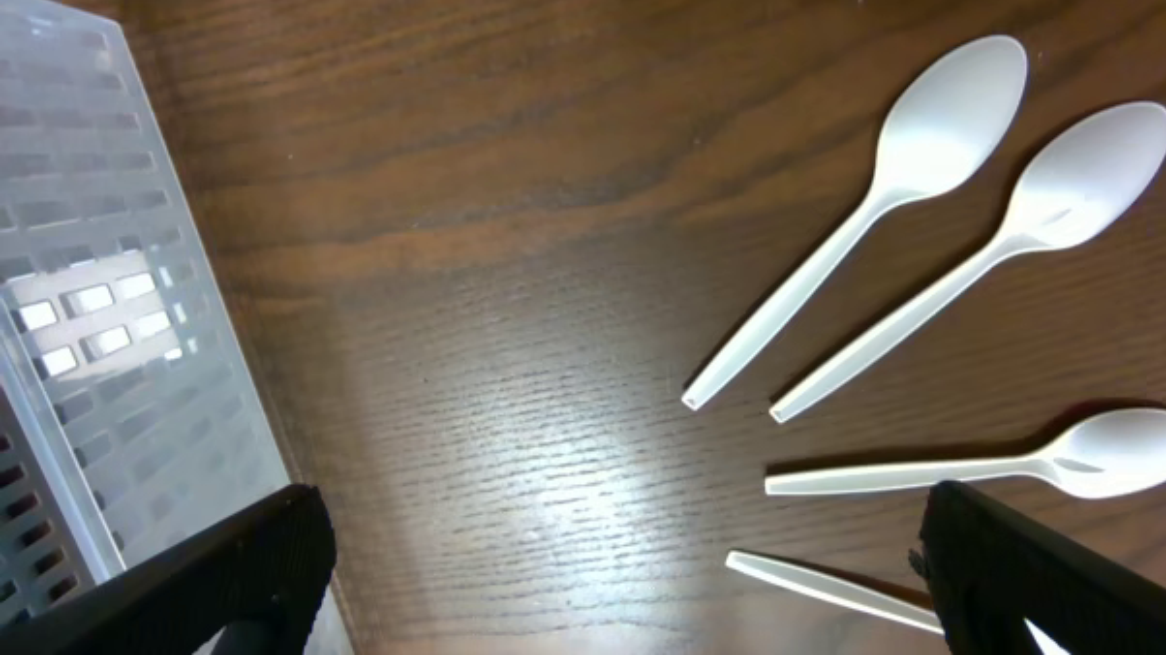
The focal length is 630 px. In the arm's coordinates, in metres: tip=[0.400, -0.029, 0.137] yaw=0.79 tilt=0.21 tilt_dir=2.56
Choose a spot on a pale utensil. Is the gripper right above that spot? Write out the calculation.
Pale utensil: pixel (1126, 450)
Spot straight below the gripper: (632, 308)
Gap right in the picture ~ 0.189 m
Gap up in the picture ~ -0.052 m
Picture right, in the arm's axes = (cos(yaw), sin(yaw)) = (cos(0.79), sin(0.79)) = (0.704, 0.710)
Picture up, in the arm's axes = (-sin(yaw), cos(yaw)) = (-0.710, 0.704)
Move = gap right * picture right + gap up * picture up = 0.189 * (0.704, 0.710) + (-0.052) * (-0.710, 0.704) = (0.170, 0.098) m
Goal = tip + move = (0.400, -0.029) + (0.170, 0.098) = (0.570, 0.069) m
Distance to move = sqrt(0.170**2 + 0.098**2) = 0.196 m
Lined up (within 0.02 m)? 0.196 >= 0.02, so no
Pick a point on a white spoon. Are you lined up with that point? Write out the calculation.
White spoon: pixel (950, 119)
Spot straight below the gripper: (632, 308)
Gap right in the picture ~ 0.106 m
Gap up in the picture ~ 0.069 m
Picture right, in the arm's axes = (cos(yaw), sin(yaw)) = (cos(0.79), sin(0.79)) = (0.704, 0.710)
Picture up, in the arm's axes = (-sin(yaw), cos(yaw)) = (-0.710, 0.704)
Move = gap right * picture right + gap up * picture up = 0.106 * (0.704, 0.710) + 0.069 * (-0.710, 0.704) = (0.026, 0.124) m
Goal = tip + move = (0.400, -0.029) + (0.026, 0.124) = (0.426, 0.095) m
Distance to move = sqrt(0.026**2 + 0.124**2) = 0.127 m
Lined up (within 0.02 m)? 0.127 >= 0.02, so no
